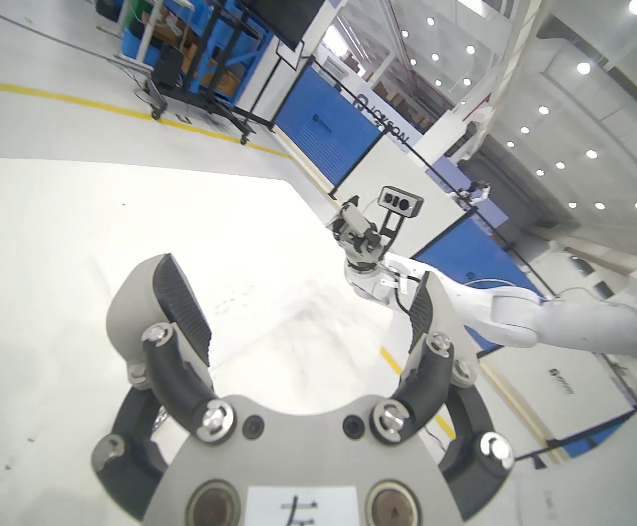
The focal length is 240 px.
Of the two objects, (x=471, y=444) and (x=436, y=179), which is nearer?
(x=471, y=444)

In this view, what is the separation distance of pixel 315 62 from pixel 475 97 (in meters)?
2.928

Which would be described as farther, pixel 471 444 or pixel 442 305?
pixel 442 305

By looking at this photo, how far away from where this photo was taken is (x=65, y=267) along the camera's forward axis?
0.253 metres

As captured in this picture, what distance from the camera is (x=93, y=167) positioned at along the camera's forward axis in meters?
0.361

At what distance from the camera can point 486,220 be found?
8.730 feet

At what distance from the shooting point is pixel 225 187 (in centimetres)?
57.2

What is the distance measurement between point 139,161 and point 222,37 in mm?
1580

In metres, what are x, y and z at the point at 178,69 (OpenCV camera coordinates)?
(-1.094, -1.606, 1.870)

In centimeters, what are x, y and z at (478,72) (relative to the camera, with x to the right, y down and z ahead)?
(319.5, -358.7, 417.7)

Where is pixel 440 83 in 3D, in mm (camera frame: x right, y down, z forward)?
(2724, -3739, 4728)

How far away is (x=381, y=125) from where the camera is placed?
9.843ft

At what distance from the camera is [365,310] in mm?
662

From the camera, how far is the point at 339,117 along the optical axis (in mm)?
3188

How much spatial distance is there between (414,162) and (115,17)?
12.997 ft

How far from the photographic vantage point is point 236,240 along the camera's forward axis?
479 millimetres

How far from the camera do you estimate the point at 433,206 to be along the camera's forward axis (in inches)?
112.77

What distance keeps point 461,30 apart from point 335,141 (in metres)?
3.105

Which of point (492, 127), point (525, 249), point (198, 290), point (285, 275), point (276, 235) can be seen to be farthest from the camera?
point (492, 127)

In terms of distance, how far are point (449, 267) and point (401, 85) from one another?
14.831 ft

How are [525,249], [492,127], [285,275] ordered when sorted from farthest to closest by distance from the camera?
[492,127], [525,249], [285,275]

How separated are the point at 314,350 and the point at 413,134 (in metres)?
4.772

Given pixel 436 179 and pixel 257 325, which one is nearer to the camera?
pixel 257 325
